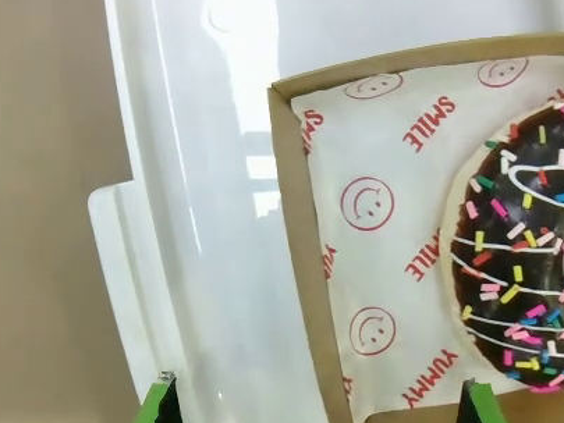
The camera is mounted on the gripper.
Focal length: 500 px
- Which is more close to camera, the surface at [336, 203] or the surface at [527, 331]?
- The surface at [527, 331]
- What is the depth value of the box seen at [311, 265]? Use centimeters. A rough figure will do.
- Approx. 16 centimeters
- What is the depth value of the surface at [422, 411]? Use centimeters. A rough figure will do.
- Approx. 17 centimeters
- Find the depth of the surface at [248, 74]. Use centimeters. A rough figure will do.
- Approx. 16 centimeters
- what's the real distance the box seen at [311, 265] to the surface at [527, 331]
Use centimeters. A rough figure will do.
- Approx. 7 centimeters
